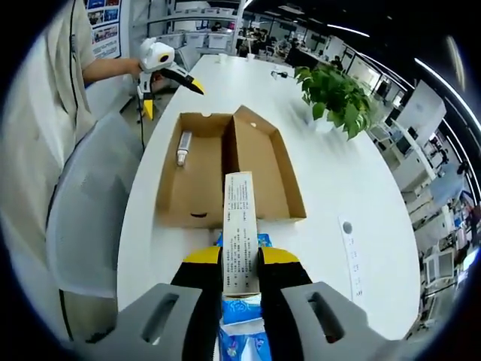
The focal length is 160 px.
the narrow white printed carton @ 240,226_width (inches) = 1.1
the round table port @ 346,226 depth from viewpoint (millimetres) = 375
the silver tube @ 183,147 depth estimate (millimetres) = 398
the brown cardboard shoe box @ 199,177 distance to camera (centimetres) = 38.7
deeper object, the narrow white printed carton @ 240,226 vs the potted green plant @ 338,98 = potted green plant
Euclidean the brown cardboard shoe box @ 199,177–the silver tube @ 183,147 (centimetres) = 9.6
